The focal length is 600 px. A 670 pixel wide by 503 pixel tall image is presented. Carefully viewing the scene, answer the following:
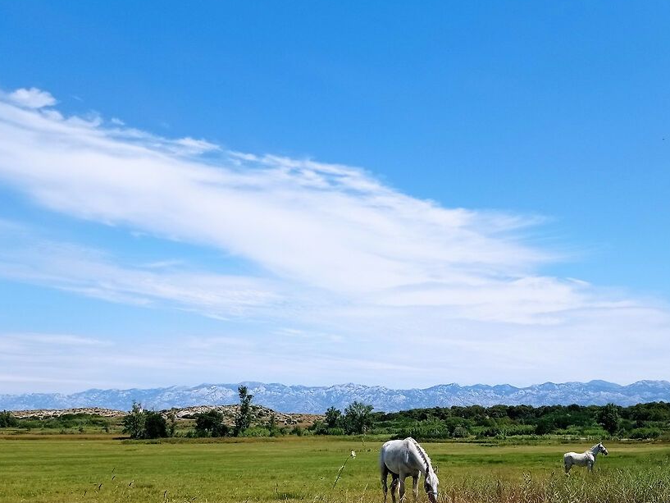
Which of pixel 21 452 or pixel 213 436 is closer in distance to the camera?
pixel 21 452

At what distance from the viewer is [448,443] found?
41395mm

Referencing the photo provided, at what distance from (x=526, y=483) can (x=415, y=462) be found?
3.70 meters

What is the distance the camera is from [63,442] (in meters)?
52.9

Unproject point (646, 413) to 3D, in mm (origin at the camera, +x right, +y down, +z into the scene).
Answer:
(17560, 9127, 32711)

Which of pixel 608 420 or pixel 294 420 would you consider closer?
pixel 608 420

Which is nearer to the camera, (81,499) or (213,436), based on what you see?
(81,499)

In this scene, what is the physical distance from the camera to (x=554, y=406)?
133 ft

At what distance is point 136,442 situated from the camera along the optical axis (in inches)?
2204

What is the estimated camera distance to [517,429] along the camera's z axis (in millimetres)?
37577

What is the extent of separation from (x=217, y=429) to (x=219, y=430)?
20 cm

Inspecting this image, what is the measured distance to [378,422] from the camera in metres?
50.2

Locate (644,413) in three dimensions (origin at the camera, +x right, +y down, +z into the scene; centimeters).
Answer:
(1748, 918, 3275)

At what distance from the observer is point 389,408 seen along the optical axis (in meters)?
62.0

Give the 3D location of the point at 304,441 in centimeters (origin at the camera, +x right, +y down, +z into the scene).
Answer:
(-252, 1612, 5055)

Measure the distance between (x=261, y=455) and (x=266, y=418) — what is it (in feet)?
91.8

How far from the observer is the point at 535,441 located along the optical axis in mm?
39297

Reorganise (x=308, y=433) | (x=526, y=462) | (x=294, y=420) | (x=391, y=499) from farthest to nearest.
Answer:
(x=294, y=420) → (x=308, y=433) → (x=526, y=462) → (x=391, y=499)

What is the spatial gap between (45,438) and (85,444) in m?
4.72

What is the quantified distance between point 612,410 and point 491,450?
7.78 meters

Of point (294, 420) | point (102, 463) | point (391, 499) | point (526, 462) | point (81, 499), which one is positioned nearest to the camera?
point (391, 499)

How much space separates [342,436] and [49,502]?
34159mm

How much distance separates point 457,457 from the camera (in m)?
33.4
